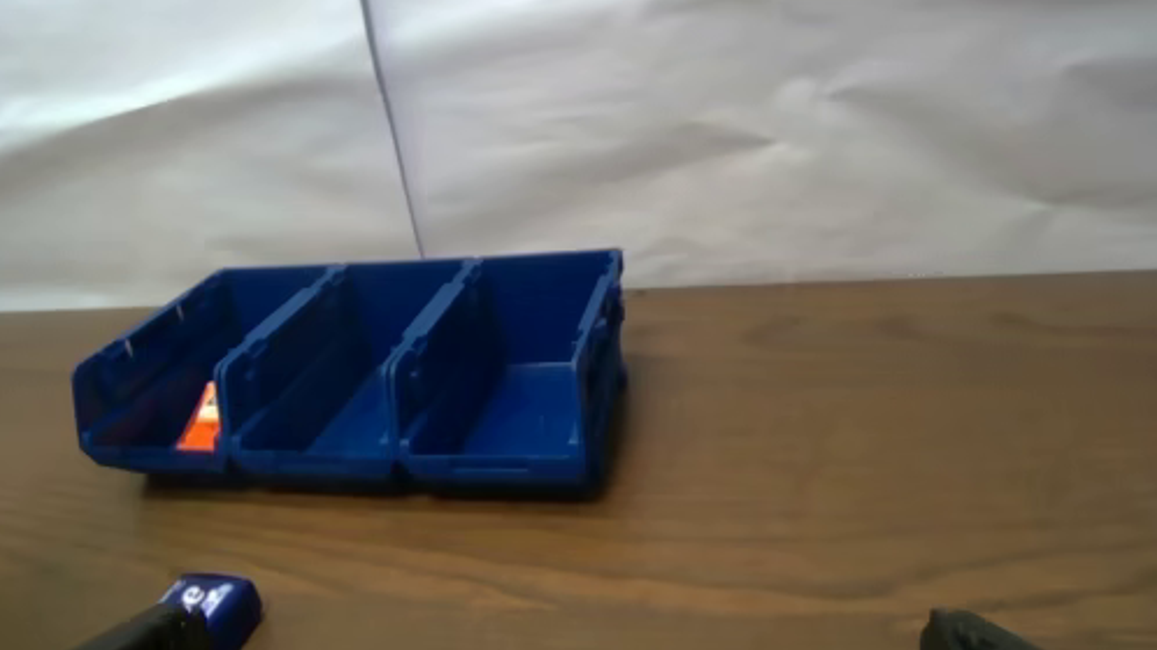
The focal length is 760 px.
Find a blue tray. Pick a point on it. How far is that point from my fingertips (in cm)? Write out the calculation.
Where the fingertips would meet: pixel (574, 612), depth ~ 9.9 cm
Blue tray: pixel (424, 372), depth ~ 40.2 cm
Forward = object depth - fingertip depth = 40.2 - 9.9 = 30.3 cm
Right of the fingertips ~ -7.8 cm
Down from the fingertips ~ -3.4 cm
Straight-line distance = sqrt(forward**2 + right**2 + down**2) = sqrt(30.3**2 + (-7.8)**2 + (-3.4)**2) = 31.5 cm
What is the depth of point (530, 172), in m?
0.58
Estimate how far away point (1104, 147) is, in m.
0.50
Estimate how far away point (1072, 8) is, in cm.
46.2
